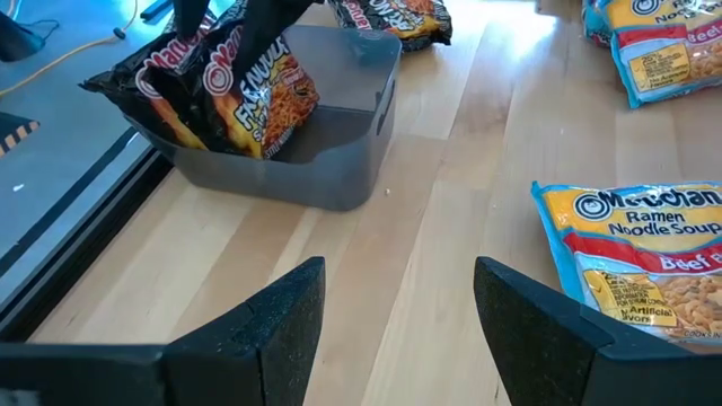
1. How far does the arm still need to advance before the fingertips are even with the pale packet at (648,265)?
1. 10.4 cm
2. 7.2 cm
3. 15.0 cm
1
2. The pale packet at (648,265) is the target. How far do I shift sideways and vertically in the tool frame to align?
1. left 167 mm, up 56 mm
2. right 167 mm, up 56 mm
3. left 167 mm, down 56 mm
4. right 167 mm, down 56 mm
4
